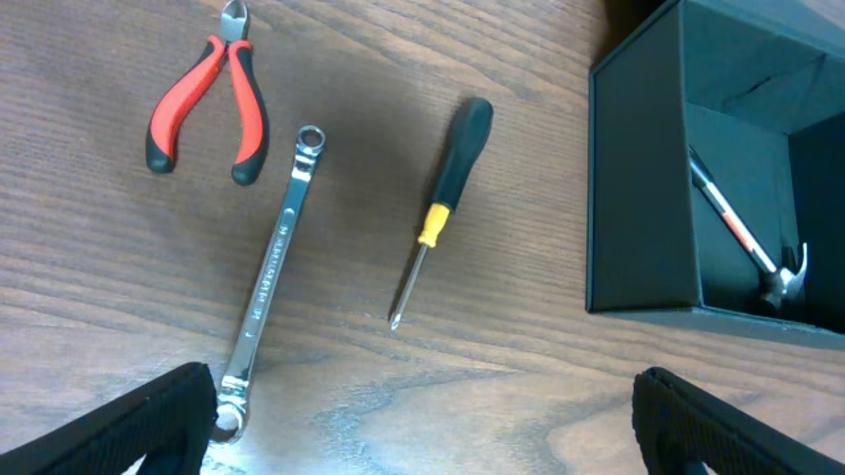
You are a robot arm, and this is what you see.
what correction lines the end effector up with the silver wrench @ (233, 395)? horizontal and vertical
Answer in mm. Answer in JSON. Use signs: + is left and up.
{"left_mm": 91, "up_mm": -84}

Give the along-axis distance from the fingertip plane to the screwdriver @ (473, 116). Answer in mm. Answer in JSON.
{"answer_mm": 194}

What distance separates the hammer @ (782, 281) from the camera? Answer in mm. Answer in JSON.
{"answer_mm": 310}

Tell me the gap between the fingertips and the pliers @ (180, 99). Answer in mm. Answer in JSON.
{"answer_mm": 206}

